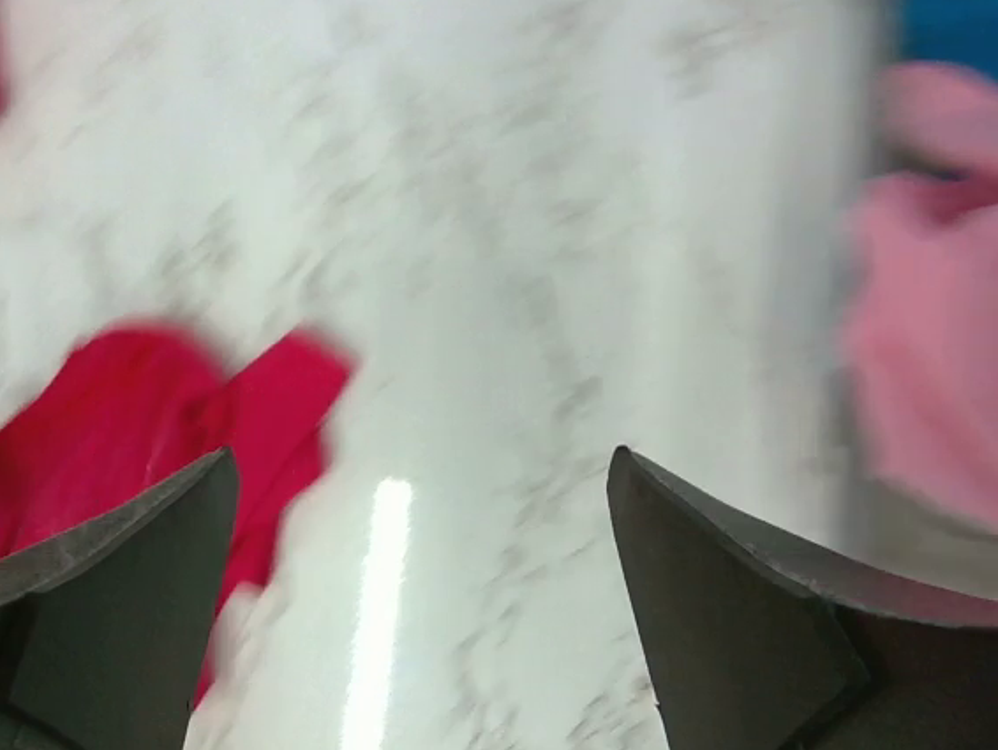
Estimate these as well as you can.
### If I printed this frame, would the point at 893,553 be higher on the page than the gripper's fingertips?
no

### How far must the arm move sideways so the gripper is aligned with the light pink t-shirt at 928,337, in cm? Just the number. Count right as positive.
19.7

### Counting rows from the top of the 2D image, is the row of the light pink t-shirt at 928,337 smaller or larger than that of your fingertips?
smaller

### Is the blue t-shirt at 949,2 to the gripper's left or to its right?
right

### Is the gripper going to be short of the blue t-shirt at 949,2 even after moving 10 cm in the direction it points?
yes

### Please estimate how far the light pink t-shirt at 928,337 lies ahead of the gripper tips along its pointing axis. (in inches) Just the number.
4.0

